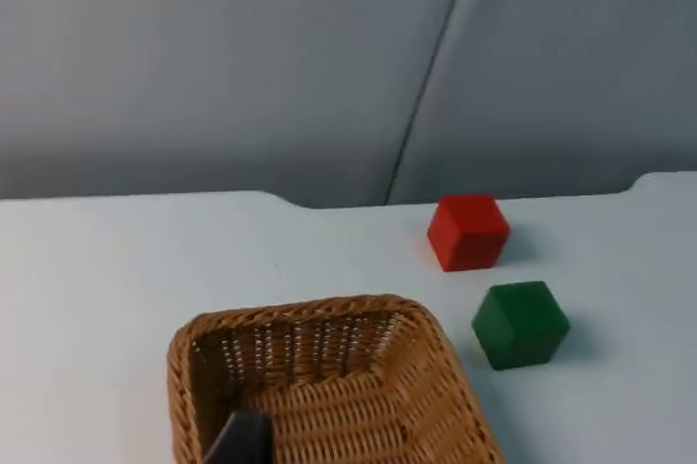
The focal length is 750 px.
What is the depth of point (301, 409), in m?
0.550
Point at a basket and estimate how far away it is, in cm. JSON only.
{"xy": [331, 402], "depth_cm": 55.7}
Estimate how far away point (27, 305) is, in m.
0.594
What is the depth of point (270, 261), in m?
0.661
